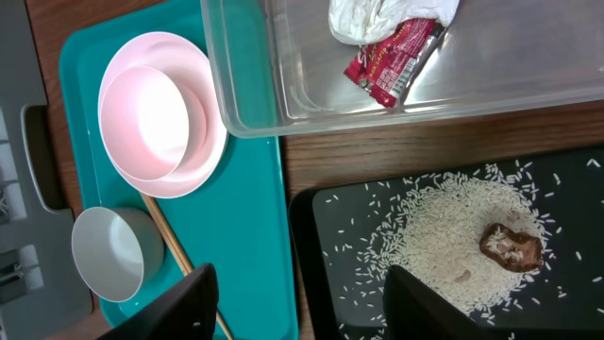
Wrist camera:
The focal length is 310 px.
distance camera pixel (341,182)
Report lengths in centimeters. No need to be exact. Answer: 31cm from the camera.
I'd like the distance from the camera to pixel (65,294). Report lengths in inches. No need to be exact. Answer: 17in from the camera.
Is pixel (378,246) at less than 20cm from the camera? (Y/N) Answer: N
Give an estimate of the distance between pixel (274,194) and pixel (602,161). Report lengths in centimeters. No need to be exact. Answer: That's roughly 28cm.
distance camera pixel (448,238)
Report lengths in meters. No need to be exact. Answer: Depth: 0.28m.
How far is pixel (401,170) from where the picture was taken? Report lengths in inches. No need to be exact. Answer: Depth: 11in.
